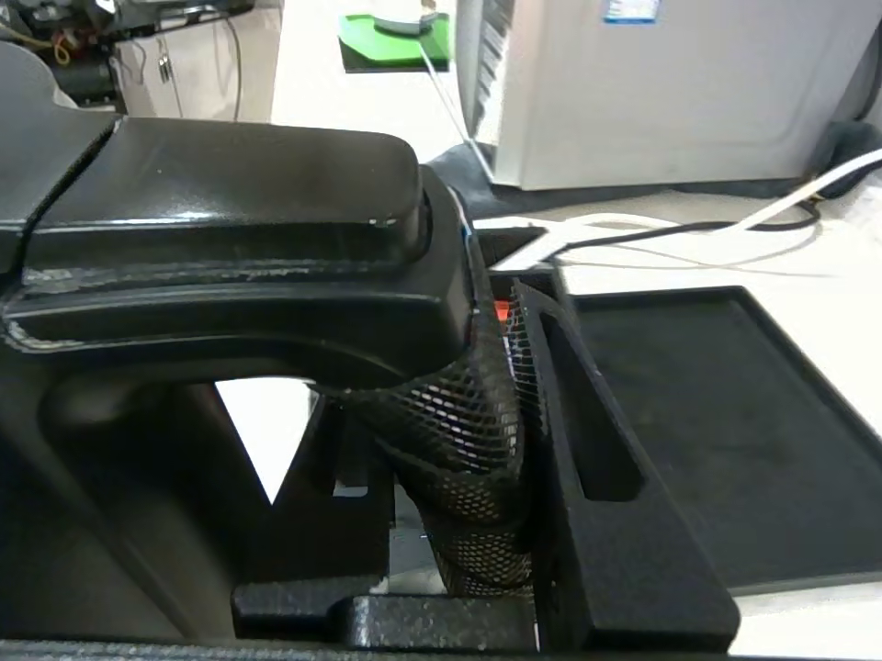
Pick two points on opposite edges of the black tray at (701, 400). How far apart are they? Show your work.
Real size ≈ 24.0 cm
Endpoints: (605, 295), (866, 580)
Size in pixels = √((866 − 605)² + (580 − 295)²) = 386 px
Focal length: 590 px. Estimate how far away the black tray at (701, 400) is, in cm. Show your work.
Depth = focal length × real size / size in pixels = 590 × 24.0 / 386 = 36.7 cm
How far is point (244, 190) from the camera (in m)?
0.066
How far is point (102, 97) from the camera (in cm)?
129.4
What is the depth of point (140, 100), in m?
1.380
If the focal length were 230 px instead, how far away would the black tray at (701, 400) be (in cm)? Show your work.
Depth = focal length × real size / size in pixels = 230 × 24.0 / 386 = 14.3 cm
